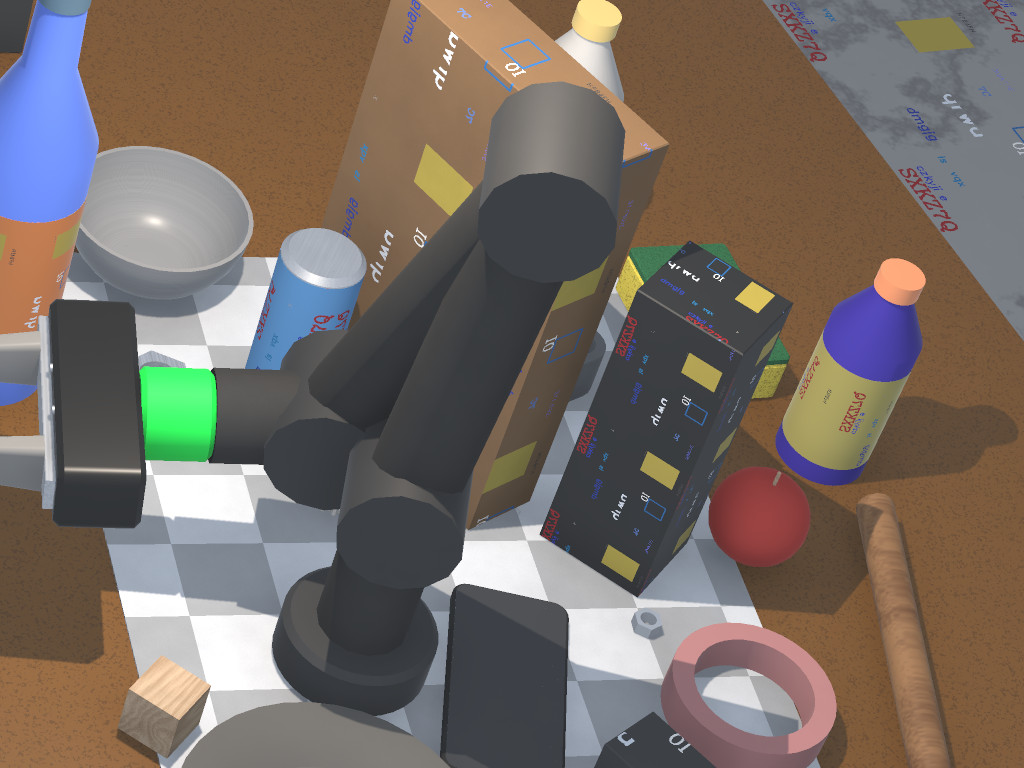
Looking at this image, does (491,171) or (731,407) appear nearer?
(491,171)

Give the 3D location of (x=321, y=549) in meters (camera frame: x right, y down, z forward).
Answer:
(-0.115, 0.100, 1.954)

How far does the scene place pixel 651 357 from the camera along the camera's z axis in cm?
189.7

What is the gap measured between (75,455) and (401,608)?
0.207 meters

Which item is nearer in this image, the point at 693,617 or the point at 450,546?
the point at 450,546

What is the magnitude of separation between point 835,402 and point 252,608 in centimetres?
41.9

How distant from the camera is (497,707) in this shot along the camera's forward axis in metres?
1.887

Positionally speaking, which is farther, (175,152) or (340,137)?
(340,137)

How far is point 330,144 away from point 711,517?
414mm

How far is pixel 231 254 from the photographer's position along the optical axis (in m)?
2.084

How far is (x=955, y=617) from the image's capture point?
2066 millimetres

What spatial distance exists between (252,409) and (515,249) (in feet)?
0.818

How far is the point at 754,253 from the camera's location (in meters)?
2.284

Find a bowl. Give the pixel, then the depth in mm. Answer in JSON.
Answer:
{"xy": [161, 222], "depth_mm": 2117}

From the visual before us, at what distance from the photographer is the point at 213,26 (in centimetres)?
230.5

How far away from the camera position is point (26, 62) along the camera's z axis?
1.827m

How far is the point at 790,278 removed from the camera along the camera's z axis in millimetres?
2275

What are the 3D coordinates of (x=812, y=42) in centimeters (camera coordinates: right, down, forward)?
(35.1, -39.9, 378.0)

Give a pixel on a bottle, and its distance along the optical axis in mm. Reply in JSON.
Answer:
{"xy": [854, 378], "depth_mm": 2063}
